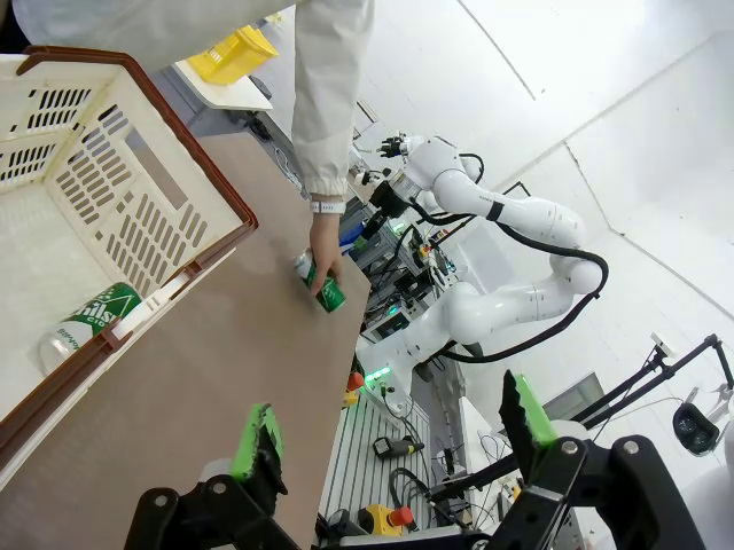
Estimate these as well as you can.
In this picture, how far from the camera is the spot at column 501, row 489? Round it.
Answer:
It's 48 inches away.
How far is the spot at column 203, row 411 from where the picture was taken? Round it.
Answer:
Close to 18 inches.
Estimate the distance from the camera to the spot at column 348, row 523. Round it.
Answer:
The camera is 27 inches from the spot at column 348, row 523.
Determine the distance from the spot at column 223, row 513 to the spot at column 673, row 527. Round it.
Answer:
About 4 inches apart.
I need to know which of the spot at column 673, row 527 and the spot at column 223, row 513 is farther from the camera.
Answer:
The spot at column 223, row 513 is further away.
